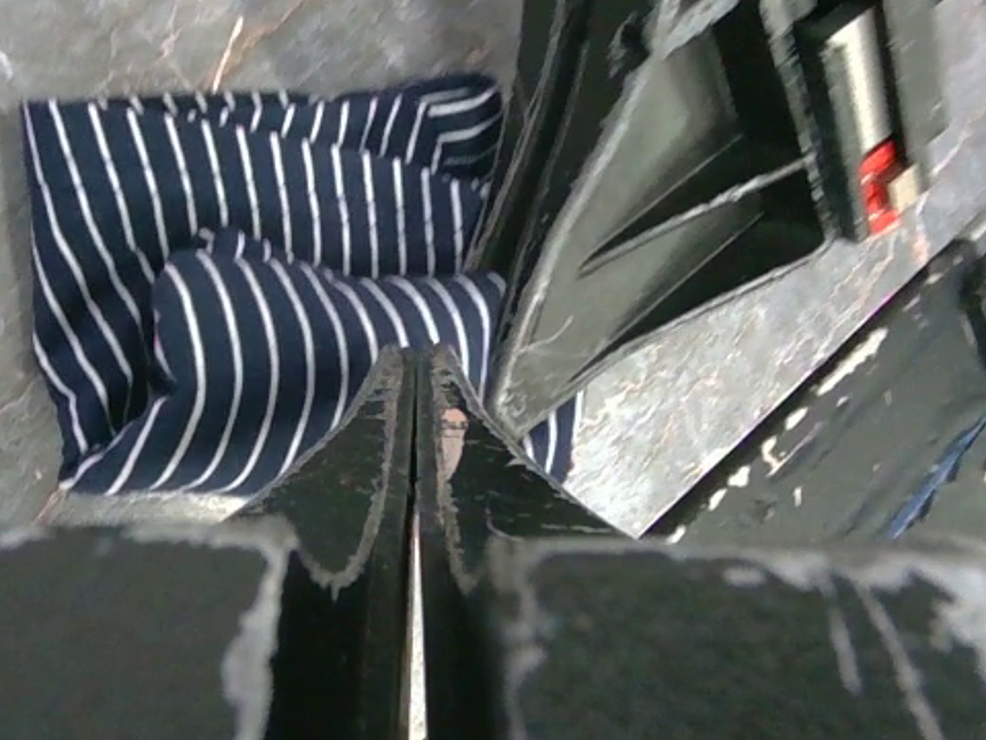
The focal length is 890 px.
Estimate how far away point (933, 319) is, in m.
0.342
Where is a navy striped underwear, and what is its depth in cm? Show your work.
Location: (253, 218)
Endpoints: (33, 303), (498, 276)
Span in pixels = √((498 - 33)² + (303 - 276)²) = 466 px
Real span ≈ 9.3 cm
Distance from the camera = focal length · real span / span in pixels = 890 · 9.3 / 466 = 17.8 cm
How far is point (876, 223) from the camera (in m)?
0.177
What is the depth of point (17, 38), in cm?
17.9
